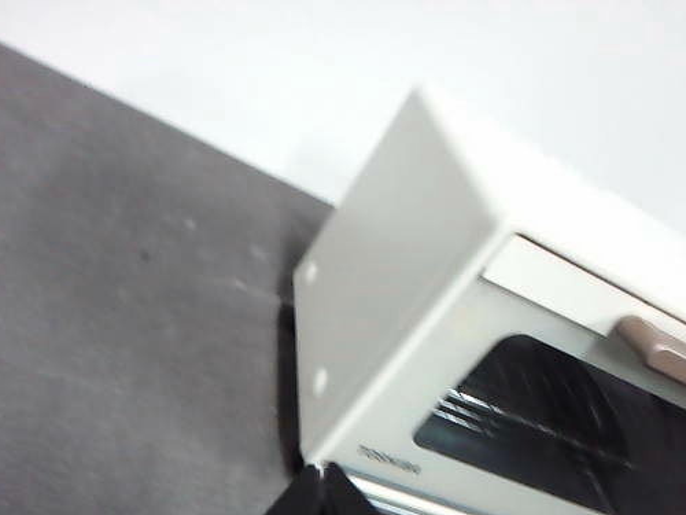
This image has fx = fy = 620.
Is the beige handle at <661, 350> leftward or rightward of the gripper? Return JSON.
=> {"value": "right"}
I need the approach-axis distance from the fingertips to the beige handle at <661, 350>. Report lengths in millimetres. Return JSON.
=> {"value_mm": 147}
